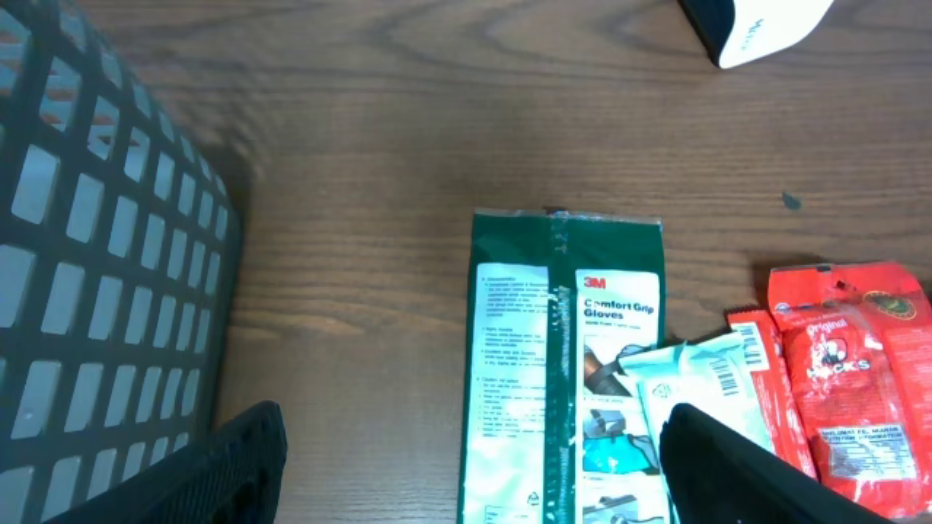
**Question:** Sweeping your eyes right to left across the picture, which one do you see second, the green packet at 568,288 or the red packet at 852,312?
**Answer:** the green packet

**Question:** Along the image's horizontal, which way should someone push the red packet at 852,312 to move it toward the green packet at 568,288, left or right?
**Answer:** left

